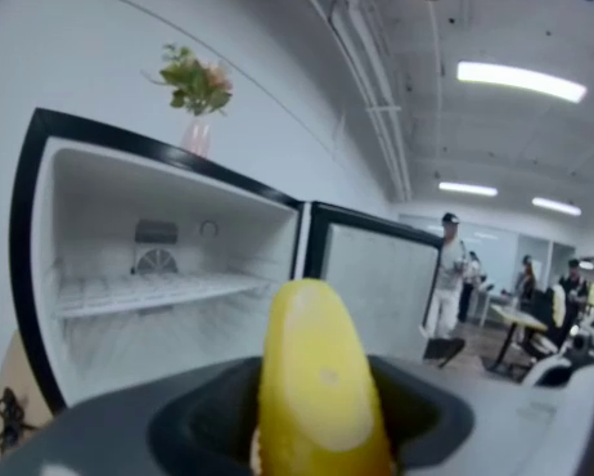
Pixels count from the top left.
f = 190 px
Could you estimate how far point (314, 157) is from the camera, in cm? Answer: Roughly 181.3 cm.
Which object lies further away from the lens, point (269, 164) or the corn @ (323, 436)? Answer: Point (269, 164) is further away.
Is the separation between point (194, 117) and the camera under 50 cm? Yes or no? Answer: yes
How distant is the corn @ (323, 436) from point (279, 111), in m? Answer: Close to 1.653 m.
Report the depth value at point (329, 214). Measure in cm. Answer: Somewhere near 37.6 cm.
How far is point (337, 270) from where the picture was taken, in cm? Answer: 39.7 cm from the camera.
